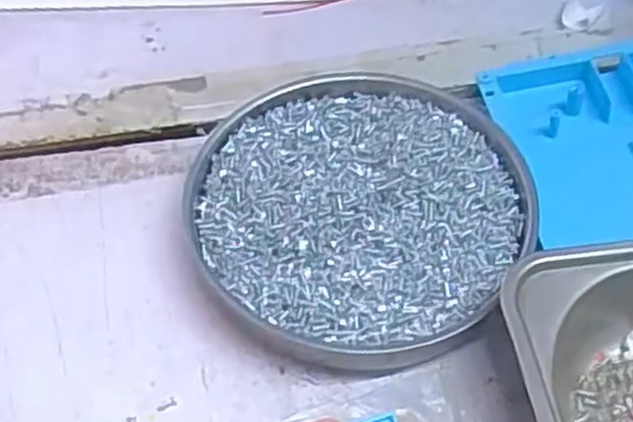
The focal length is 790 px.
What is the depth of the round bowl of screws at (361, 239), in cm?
32.2
